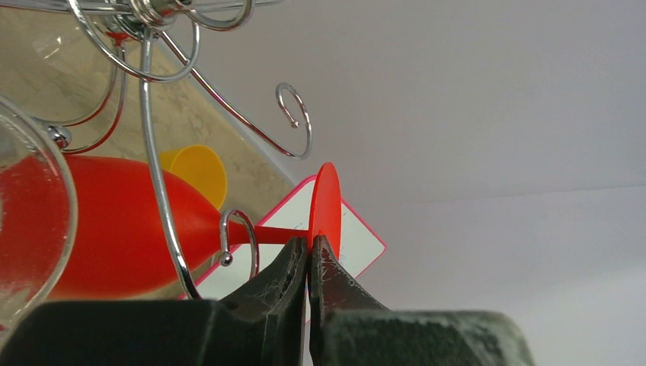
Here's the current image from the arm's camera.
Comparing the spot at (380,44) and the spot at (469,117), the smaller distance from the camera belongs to the spot at (380,44).
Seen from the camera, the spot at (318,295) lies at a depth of 0.08 m.
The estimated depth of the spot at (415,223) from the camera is 0.95 m.
